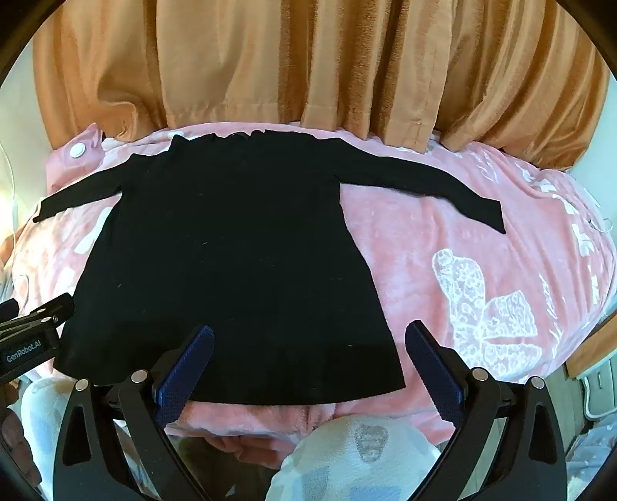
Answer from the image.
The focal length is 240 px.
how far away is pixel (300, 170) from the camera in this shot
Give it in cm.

Pixel (300, 170) sits about 39 centimeters away.

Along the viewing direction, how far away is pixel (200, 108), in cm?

Approximately 45 centimeters.

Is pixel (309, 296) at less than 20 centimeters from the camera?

no

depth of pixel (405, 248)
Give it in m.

Roughly 0.32 meters from the viewpoint.

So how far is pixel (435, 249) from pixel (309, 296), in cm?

It's about 21 centimeters.

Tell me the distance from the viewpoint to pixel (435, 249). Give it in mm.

Estimated at 319 millimeters.

